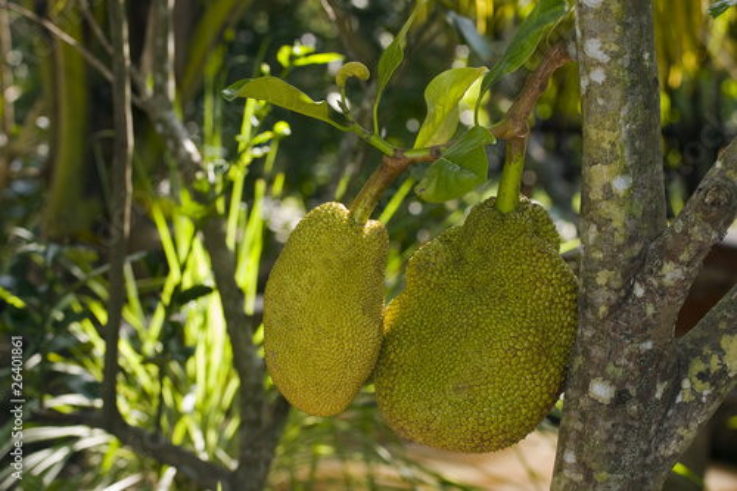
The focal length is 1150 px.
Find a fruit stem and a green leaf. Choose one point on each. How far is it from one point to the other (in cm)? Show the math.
Fruit stem: at (385, 182), depth ≈ 145.0 cm
Green leaf: at (282, 98), depth ≈ 138.7 cm
Difference across the image ≈ 15.9 cm
Depth difference = 145.0 − 138.7 = 6.3 cm
Total distance = √(difference across the image² + depth difference²) = √(15.9² + 6.3²) = 17.1 cm
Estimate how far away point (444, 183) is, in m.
1.342
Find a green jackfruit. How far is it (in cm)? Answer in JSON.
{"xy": [478, 333], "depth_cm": 143.1}
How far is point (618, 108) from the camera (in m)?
1.368
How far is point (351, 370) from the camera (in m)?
1.443
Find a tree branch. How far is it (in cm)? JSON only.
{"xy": [532, 93], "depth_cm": 140.2}
